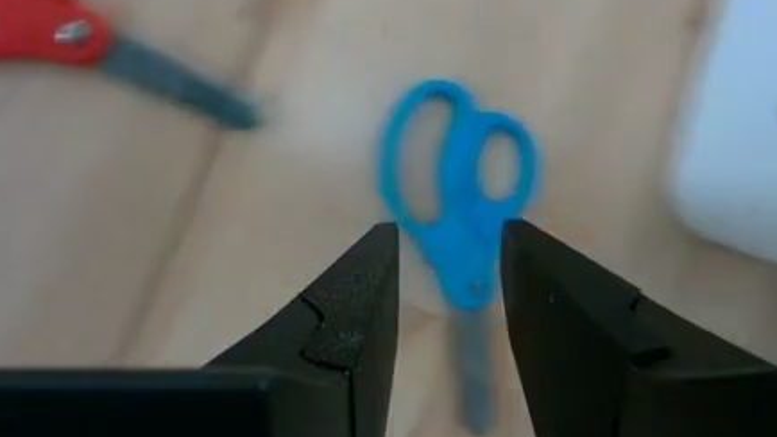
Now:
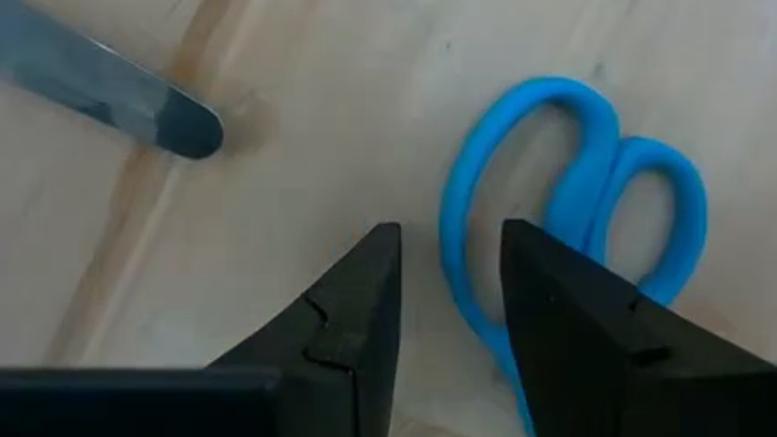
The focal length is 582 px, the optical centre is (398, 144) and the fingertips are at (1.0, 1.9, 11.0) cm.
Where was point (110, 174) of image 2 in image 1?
[196, 142]
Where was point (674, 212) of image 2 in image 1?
[519, 157]
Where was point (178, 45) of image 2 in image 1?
[233, 69]
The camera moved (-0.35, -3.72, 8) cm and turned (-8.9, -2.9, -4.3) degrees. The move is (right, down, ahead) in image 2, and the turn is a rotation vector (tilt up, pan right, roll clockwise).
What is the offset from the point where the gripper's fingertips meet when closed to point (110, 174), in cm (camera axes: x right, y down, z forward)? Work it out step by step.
Same point in image 1: (196, 142)
Lens distortion: small
With the camera's turn undone = (196, 142) rotated by (8.9, 2.9, 4.3) degrees = (230, 38)
Shift in y = 38 − 174 = -136 px
Pixels from centre = 38 − 144 = -106 px
Depth = (focal length × move down − pixels from centre × move ahead) ÷ shift = (582 × (-3.72) − (-106) × 8) ÷ (-136) = (-2165.04 − (-848)) ÷ (-136) = -1317.04 ÷ (-136) = 9.7 cm
Right of the camera = (x − centre x) × depth ÷ focal length = (110 − 398) × 9.7 ÷ 582 = -4.8 cm
Down from the camera = (y − centre y) × depth ÷ focal length = (174 − 144) × 9.7 ÷ 582 = 0.5 cm
Offset = (right, down, depth) − fingertips = (-4.8, 0.5, 9.7) − (1.0, 1.9, 11.0) = (-5.8, -1.4, -1.3) cm
Between the fingers? no
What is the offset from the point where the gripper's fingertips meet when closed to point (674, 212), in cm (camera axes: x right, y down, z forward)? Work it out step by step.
Same point in image 1: (519, 157)
Lens distortion: small
With the camera's turn undone = (519, 157) rotated by (8.9, 2.9, 4.3) degrees = (553, 76)
Shift in y = 76 − 212 = -136 px
Pixels from centre = 76 − 144 = -68 px
Depth = (focal length × move down − pixels from centre × move ahead) ÷ shift = (582 × (-3.72) − (-68) × 8) ÷ (-136) = (-2165.04 − (-544)) ÷ (-136) = -1621.04 ÷ (-136) = 11.9 cm
Right of the camera = (x − centre x) × depth ÷ focal length = (674 − 398) × 11.9 ÷ 582 = 5.6 cm
Down from the camera = (y − centre y) × depth ÷ focal length = (212 − 144) × 11.9 ÷ 582 = 1.4 cm
Offset = (right, down, depth) − fingertips = (5.6, 1.4, 11.9) − (1.0, 1.9, 11.0) = (4.6, -0.5, 0.9) cm
Between the fingers? maybe
